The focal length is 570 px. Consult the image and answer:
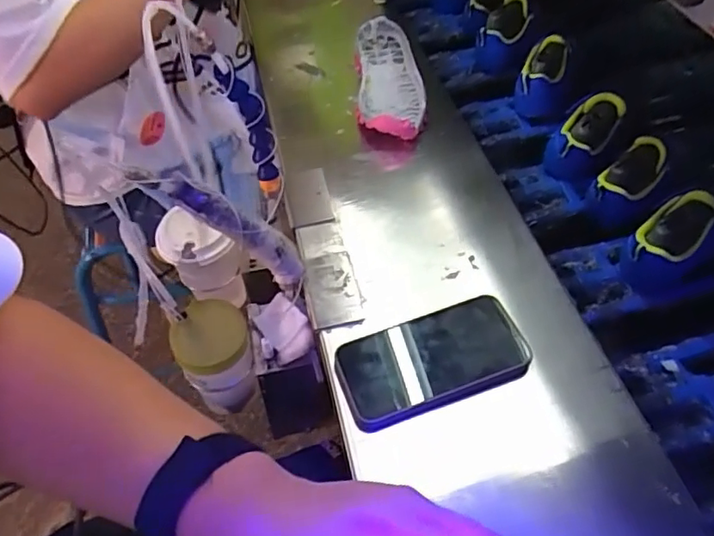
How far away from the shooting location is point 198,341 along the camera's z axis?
57.0 centimetres

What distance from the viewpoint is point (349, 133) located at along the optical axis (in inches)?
29.05

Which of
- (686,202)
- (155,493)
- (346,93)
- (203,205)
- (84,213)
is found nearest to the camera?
(155,493)

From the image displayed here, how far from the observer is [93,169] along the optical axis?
796 mm

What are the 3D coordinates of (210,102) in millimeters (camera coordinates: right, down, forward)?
(-210, -237, 815)

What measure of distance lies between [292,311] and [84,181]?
0.425 metres

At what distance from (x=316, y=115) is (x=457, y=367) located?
440 millimetres

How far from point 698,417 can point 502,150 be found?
0.426 metres

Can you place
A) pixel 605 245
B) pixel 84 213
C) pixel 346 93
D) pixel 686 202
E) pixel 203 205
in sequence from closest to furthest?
pixel 203 205
pixel 686 202
pixel 605 245
pixel 346 93
pixel 84 213

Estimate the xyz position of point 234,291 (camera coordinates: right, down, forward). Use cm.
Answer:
(-15.1, 2.9, 71.2)

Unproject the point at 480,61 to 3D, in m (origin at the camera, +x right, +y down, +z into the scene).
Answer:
(0.194, -0.324, 0.886)

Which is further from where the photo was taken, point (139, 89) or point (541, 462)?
point (139, 89)

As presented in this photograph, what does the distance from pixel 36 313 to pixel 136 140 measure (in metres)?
0.498

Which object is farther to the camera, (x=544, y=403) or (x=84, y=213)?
(x=84, y=213)

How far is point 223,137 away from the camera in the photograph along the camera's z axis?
83.6cm

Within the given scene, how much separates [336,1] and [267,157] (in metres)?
0.551

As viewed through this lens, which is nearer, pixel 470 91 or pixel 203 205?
pixel 203 205

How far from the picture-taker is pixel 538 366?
1.702 feet

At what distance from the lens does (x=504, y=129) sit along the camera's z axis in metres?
0.794

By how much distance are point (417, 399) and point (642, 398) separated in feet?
0.724

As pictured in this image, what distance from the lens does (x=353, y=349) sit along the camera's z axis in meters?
0.513

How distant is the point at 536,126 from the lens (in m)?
0.796

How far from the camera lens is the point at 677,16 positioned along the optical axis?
3.089 feet
